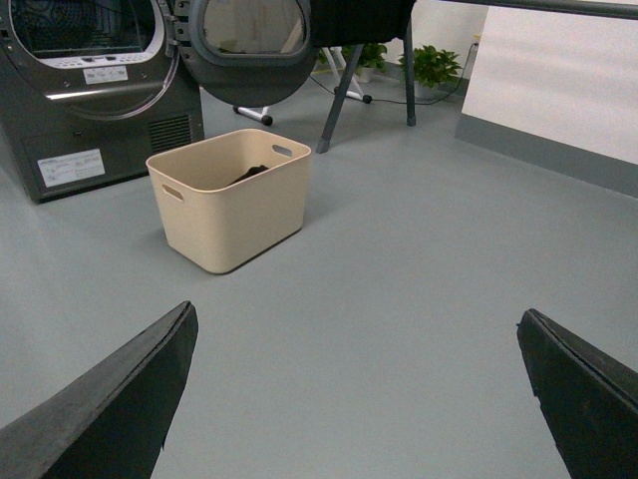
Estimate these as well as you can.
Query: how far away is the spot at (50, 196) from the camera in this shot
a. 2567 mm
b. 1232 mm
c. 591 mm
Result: b. 1232 mm
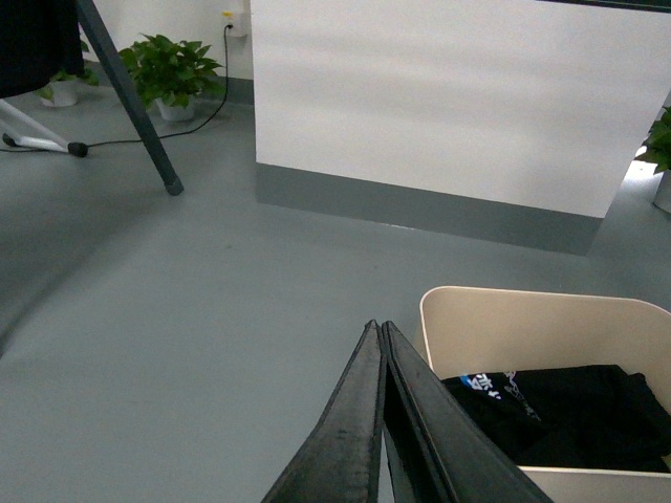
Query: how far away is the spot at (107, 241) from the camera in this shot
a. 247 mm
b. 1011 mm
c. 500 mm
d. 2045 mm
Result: b. 1011 mm
